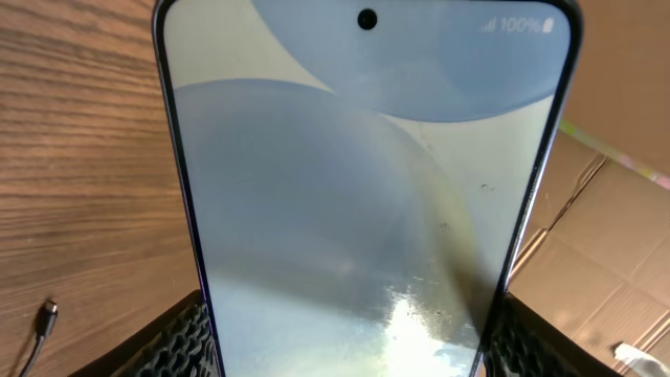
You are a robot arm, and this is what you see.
(1) Work out how far the spot at pixel 62,97 is from the camera's viewpoint.
A. 260 mm B. 183 mm C. 525 mm D. 370 mm
Solution: B
(2) Identify whichever of the spot at pixel 597,28 and the spot at pixel 402,228 lies farther from the camera.
A. the spot at pixel 402,228 B. the spot at pixel 597,28
Solution: B
(3) Length of the straight line joining the spot at pixel 397,234 and the spot at pixel 597,28?
A. 1338 mm B. 514 mm C. 2157 mm D. 829 mm
Solution: B
(4) For the spot at pixel 575,253 and the spot at pixel 397,234, whose distance to the camera is larger?
A. the spot at pixel 397,234 B. the spot at pixel 575,253
Solution: B
(5) distance from camera to the spot at pixel 443,204?
A. 121 mm B. 71 mm
Solution: B
(6) Estimate the distance from the camera to the spot at pixel 83,273.
A. 568 mm B. 270 mm
Solution: B
